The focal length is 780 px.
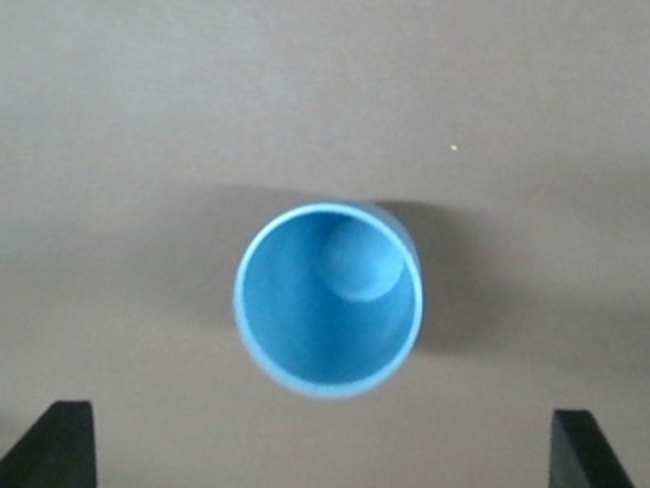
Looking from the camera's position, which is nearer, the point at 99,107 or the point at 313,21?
the point at 313,21

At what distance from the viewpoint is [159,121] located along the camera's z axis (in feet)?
1.409

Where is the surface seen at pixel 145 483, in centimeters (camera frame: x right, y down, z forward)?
(-10.2, 13.5, 46.5)

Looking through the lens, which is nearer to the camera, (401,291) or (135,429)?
(401,291)

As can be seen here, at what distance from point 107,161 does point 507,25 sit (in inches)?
9.11

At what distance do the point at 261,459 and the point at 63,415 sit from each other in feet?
1.020

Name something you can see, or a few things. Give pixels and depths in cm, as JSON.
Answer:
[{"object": "cup", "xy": [331, 301], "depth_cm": 41.9}]

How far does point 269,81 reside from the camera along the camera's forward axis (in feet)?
1.362

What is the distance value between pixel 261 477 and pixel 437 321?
0.134 meters

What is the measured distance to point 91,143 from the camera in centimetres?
43.8

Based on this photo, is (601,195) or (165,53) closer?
(601,195)

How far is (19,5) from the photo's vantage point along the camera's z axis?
1.420 feet

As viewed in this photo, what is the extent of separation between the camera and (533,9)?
0.385m

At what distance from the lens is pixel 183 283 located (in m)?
0.442

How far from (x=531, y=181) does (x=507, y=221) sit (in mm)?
25

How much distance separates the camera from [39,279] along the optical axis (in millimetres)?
456

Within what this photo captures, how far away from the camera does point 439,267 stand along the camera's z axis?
1.365 feet

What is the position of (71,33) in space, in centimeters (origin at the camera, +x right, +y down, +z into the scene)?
(-14.1, -11.8, 43.0)
